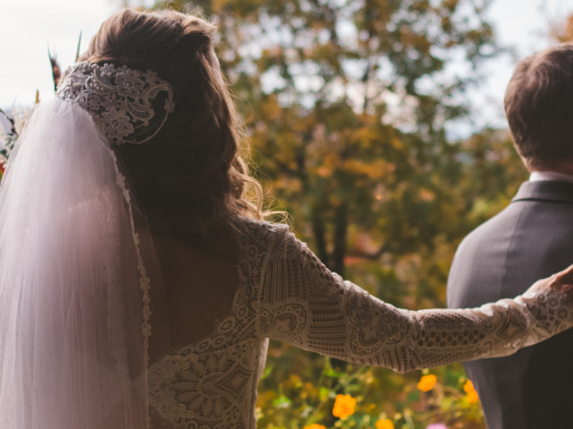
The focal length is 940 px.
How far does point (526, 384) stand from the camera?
6.59ft

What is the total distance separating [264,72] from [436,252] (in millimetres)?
2783

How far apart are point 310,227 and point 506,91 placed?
27.1ft

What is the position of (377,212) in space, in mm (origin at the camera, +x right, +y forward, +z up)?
(962, 10411, 20)

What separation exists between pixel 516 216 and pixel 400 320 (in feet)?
1.62

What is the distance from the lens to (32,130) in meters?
1.66

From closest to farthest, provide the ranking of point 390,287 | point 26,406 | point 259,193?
point 26,406 → point 259,193 → point 390,287

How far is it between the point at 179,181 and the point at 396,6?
9.79 meters

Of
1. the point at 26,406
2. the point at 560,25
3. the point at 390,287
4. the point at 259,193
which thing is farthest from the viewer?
the point at 560,25

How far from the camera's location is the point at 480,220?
1136cm

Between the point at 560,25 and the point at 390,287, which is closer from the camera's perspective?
the point at 390,287

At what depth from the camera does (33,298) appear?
1565mm

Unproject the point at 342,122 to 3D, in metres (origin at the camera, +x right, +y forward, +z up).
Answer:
(0.60, 10.59, 1.01)

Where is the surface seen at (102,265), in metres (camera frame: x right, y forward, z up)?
(-0.31, 1.55, -0.09)

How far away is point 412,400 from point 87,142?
15.6 feet

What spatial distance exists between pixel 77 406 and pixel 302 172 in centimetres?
929

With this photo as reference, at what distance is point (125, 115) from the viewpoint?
1596 millimetres

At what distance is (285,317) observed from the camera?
1.66 meters

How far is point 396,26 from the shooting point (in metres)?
11.0

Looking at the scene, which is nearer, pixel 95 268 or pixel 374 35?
pixel 95 268

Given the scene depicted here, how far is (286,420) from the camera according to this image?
3.52 m

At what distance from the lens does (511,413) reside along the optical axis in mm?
2045

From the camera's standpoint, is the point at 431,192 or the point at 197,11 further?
the point at 431,192
